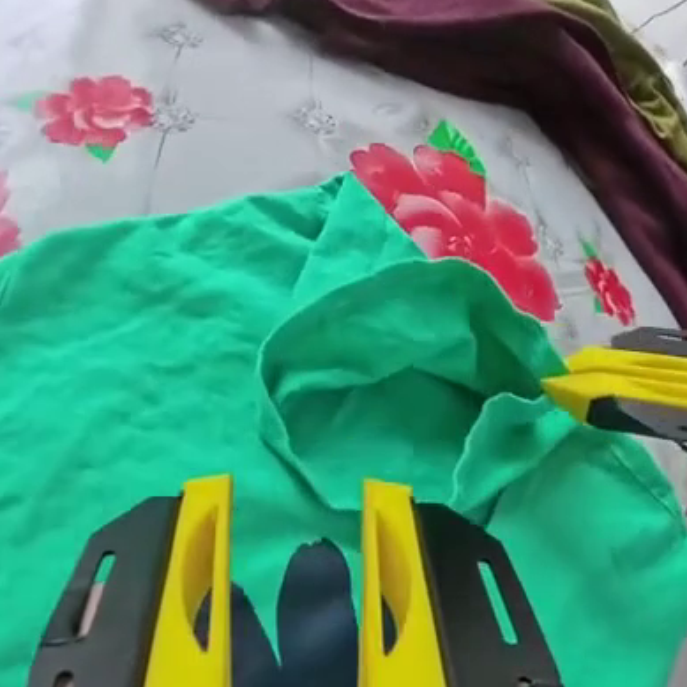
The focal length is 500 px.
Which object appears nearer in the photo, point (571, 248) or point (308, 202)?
point (308, 202)

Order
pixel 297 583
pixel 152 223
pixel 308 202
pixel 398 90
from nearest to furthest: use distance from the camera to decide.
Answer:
pixel 297 583, pixel 152 223, pixel 308 202, pixel 398 90

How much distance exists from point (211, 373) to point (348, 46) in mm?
413

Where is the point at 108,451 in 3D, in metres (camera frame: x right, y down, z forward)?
(-0.100, 0.042, 0.193)

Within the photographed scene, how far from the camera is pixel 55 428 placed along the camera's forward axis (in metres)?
0.19

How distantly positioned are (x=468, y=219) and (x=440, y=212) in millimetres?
31

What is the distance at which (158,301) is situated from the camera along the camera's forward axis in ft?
0.76

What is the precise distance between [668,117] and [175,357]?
824 millimetres

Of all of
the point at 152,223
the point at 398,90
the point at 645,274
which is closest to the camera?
the point at 152,223

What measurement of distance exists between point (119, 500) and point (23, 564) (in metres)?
0.05

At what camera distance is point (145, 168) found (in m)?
0.29

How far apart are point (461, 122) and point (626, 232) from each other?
252 mm

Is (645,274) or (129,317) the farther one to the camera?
(645,274)

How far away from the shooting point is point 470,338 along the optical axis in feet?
0.91

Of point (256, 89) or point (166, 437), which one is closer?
point (166, 437)

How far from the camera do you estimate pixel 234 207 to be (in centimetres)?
27.2

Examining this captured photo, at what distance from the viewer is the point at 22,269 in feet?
0.68

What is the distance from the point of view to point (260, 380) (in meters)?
0.23

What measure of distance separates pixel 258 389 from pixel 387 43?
447mm

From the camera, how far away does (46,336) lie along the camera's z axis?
20.1 centimetres

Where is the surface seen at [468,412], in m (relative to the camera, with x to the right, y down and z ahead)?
(0.076, 0.039, 0.292)

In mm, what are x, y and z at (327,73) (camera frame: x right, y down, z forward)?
(-11, -255, 443)

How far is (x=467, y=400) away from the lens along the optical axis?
0.30 metres
